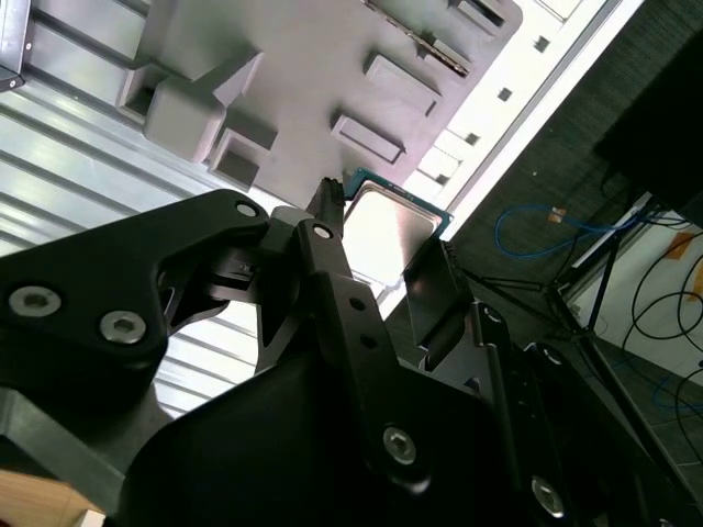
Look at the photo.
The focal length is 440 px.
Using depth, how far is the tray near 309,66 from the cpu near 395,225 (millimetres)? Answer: 210
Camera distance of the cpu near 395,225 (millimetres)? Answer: 145
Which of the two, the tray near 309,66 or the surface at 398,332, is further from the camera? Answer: surface at 398,332
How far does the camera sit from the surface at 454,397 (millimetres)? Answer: 86
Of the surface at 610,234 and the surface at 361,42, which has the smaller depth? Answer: surface at 361,42
